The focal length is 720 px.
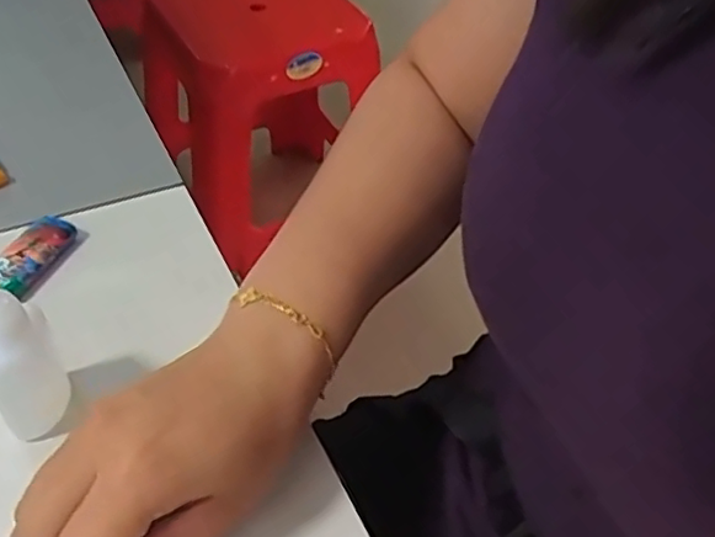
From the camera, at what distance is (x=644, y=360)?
17.8 centimetres

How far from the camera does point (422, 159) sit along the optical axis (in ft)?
1.16

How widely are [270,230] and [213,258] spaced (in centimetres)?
91.6

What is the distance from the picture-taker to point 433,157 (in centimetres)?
35.4

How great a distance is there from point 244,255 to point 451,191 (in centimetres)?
99.5

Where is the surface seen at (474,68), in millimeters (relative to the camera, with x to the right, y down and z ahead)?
(57, -98, 359)

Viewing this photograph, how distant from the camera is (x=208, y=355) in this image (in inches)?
10.35

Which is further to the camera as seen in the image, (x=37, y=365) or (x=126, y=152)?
(x=126, y=152)

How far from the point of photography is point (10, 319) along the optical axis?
9.82 inches

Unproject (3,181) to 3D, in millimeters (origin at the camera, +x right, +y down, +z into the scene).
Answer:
(-194, -48, 384)

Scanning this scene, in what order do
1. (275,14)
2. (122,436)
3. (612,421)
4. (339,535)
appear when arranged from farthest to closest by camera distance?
(275,14), (339,535), (122,436), (612,421)

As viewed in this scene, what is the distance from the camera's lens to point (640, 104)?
0.599 feet

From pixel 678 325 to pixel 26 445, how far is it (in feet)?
0.80

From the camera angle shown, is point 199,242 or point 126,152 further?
point 126,152

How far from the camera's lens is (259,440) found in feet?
0.80

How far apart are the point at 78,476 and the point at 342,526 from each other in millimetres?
99

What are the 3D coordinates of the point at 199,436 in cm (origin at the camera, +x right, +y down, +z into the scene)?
(-5.1, 5.4, 23.0)

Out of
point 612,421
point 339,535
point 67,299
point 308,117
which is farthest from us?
point 308,117

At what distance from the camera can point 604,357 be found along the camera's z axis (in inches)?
7.35

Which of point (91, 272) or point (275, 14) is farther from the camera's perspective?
point (275, 14)

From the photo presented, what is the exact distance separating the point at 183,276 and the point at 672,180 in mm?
271

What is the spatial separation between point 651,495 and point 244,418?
0.13m

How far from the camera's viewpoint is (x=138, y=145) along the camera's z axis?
134.3 cm
